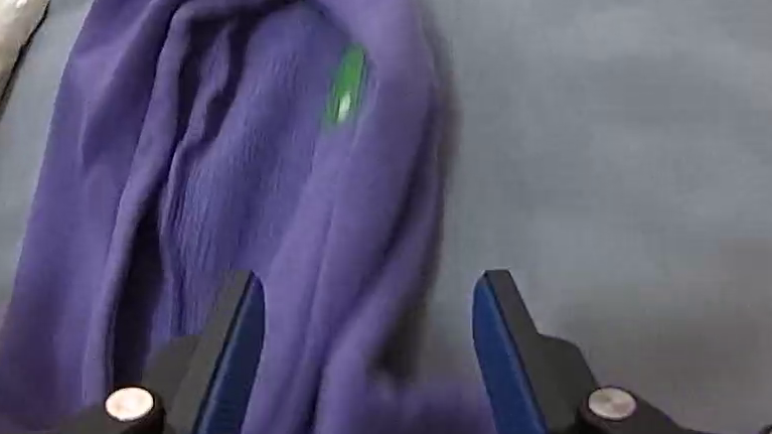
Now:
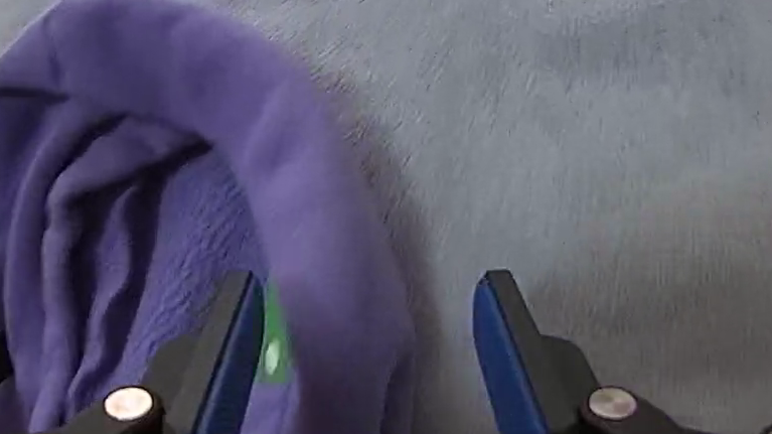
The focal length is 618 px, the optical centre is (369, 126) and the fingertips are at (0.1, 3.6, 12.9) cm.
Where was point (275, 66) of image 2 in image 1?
out of view
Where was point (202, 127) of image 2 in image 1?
out of view
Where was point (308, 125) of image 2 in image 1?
out of view
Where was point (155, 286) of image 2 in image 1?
[250, 87]
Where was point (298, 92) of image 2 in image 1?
out of view
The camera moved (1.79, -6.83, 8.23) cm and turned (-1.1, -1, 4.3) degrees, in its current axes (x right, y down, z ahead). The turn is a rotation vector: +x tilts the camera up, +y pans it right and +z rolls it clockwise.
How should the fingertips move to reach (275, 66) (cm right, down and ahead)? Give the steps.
In image 1: out of view, so can't triangulate
Depth: about 16.1 cm
Right of the camera = (x - centre x) * depth / focal length = (275 - 369) * 16.1 / 618 = -2.4 cm
Down from the camera = (y - centre y) * depth / focal length = (66 - 126) * 16.1 / 618 = -1.6 cm
Offset = (right, down, depth) - fingertips = (-2.4, -1.6, 16.1) - (0.1, 3.6, 12.9) = (-2.5, -5.2, 3.2) cm
Between the fingers? no
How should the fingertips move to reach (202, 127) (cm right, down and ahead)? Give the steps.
In image 1: out of view, so can't triangulate
Depth: about 17.2 cm
Right of the camera: about -4.8 cm
Down from the camera: about 0.0 cm
Offset = (right, down, depth) - fingertips = (-4.8, 0.0, 17.2) - (0.1, 3.6, 12.9) = (-4.9, -3.6, 4.3) cm
Between the fingers? no
